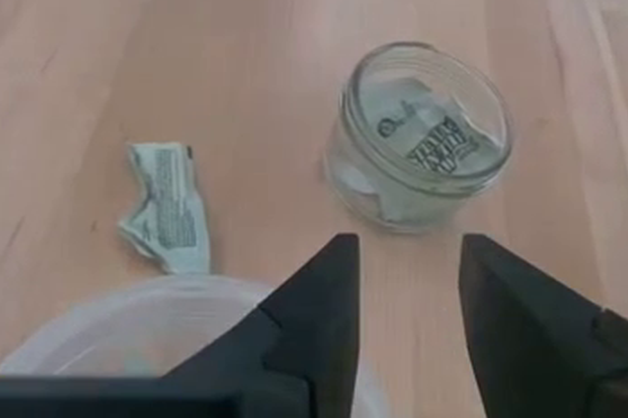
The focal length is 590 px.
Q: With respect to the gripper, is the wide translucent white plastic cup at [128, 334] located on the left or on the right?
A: Left
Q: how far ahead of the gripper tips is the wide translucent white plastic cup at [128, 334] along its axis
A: 40 mm
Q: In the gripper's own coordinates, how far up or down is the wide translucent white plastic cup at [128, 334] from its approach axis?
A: 40 mm down
